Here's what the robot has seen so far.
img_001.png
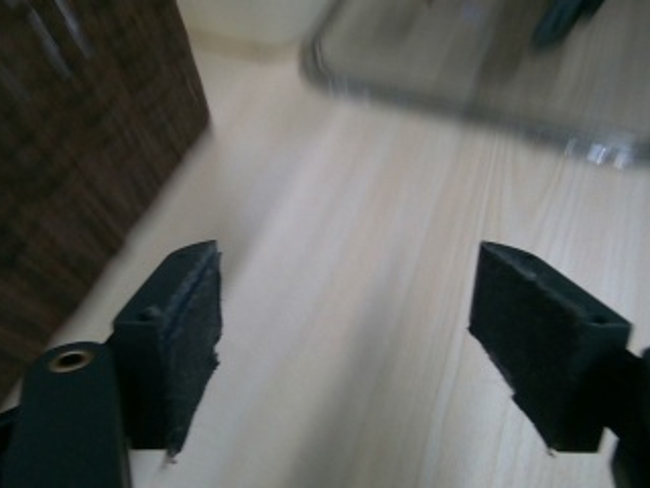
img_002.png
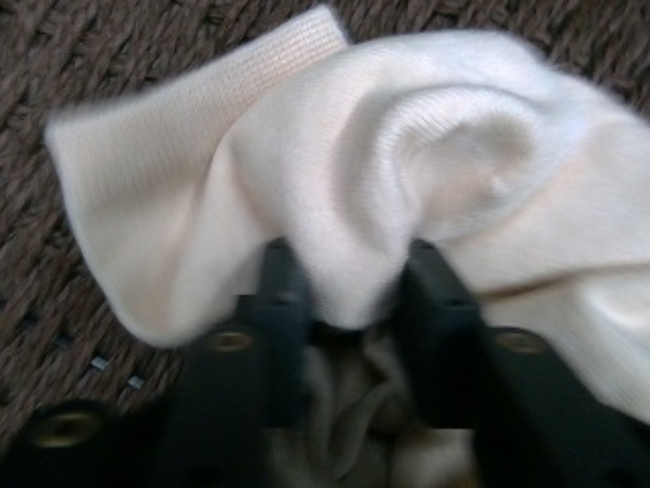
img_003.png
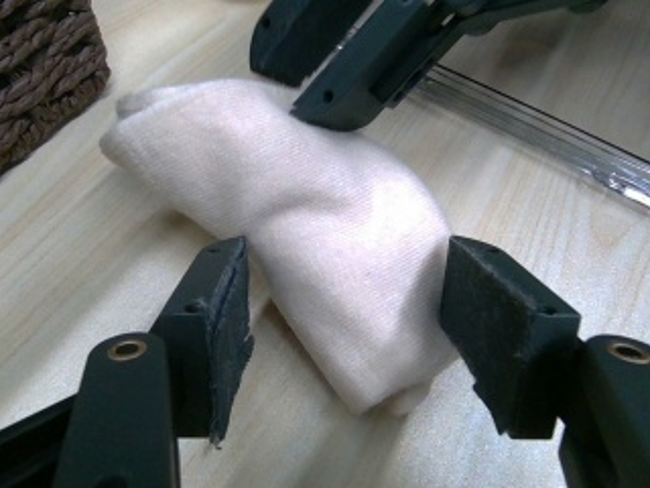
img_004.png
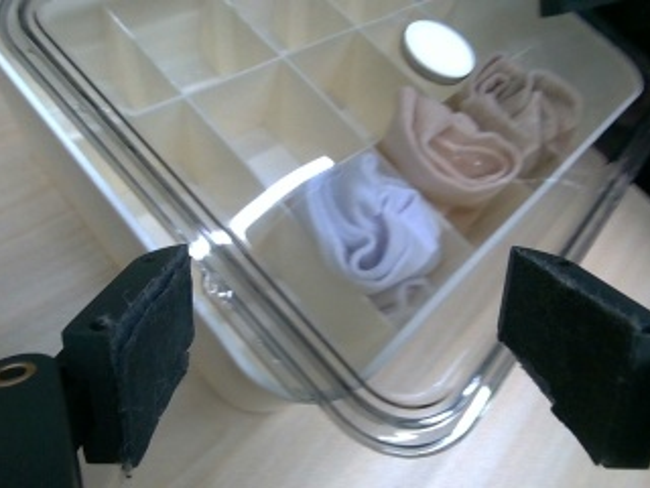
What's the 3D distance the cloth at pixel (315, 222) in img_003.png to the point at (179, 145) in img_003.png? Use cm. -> 3.2 cm
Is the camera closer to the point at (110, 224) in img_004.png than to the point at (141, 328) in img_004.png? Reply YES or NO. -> NO
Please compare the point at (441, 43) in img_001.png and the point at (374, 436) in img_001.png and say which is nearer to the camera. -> The point at (374, 436) in img_001.png
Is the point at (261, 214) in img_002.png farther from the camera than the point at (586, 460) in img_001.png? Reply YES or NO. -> NO
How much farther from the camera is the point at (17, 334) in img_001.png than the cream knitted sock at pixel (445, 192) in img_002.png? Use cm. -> 4.7 cm
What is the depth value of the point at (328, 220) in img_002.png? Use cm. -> 9.8 cm
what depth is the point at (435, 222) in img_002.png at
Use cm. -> 10.5 cm
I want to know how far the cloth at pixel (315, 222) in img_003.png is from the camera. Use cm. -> 9.1 cm
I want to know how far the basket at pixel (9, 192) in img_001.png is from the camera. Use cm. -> 13.5 cm
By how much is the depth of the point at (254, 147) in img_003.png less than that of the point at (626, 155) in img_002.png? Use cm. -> 2.3 cm
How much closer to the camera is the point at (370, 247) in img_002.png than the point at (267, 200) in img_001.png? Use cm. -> 11.0 cm
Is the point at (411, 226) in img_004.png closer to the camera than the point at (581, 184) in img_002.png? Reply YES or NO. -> NO
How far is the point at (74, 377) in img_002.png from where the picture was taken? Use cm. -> 12.2 cm
